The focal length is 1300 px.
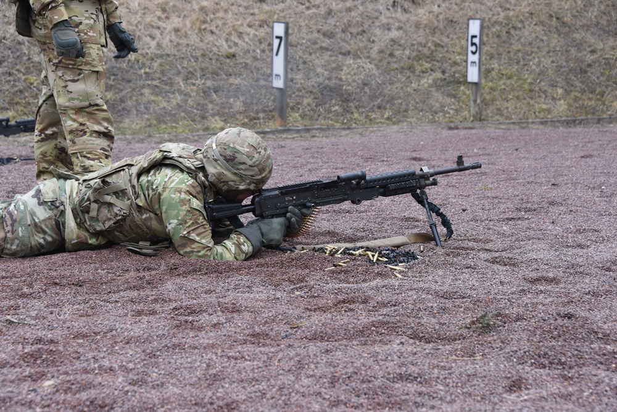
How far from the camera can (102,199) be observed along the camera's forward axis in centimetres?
747

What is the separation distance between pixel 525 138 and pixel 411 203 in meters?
8.81

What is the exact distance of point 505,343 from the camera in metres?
5.08

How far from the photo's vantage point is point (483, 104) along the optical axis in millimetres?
24891

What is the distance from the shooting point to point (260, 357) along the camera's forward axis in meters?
4.80

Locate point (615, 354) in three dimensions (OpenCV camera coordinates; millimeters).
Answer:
(1144, 552, 4844)

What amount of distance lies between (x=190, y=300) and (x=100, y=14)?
15.8 ft

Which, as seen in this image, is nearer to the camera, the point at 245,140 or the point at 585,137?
the point at 245,140

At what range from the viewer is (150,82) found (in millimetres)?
24234

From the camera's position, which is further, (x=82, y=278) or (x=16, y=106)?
(x=16, y=106)

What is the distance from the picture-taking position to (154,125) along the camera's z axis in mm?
22328

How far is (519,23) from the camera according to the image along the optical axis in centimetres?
2794

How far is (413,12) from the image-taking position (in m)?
28.6

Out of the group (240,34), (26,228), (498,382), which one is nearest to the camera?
(498,382)

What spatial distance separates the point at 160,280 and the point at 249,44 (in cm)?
2001

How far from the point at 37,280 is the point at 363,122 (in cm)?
1725

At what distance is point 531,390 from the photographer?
4.34 metres

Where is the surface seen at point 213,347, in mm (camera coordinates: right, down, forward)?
(-369, 546, 5027)

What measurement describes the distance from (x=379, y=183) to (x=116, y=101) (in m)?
15.6

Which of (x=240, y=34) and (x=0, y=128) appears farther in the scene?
(x=240, y=34)

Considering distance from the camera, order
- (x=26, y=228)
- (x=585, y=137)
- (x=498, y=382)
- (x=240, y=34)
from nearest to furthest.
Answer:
(x=498, y=382)
(x=26, y=228)
(x=585, y=137)
(x=240, y=34)

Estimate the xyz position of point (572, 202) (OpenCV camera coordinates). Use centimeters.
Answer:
(218, -3, 1074)

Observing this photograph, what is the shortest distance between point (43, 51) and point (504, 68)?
17.4 metres
